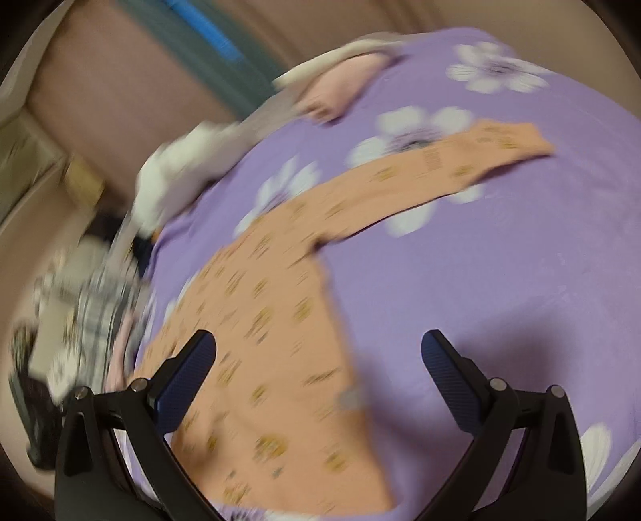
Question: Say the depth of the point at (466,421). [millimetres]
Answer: 61

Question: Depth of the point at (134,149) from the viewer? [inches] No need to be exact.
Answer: 45

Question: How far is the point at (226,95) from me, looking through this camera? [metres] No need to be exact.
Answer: 1.04

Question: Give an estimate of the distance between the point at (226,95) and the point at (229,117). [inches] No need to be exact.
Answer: 5

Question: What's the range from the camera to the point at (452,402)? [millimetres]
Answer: 72

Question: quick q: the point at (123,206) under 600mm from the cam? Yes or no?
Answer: no

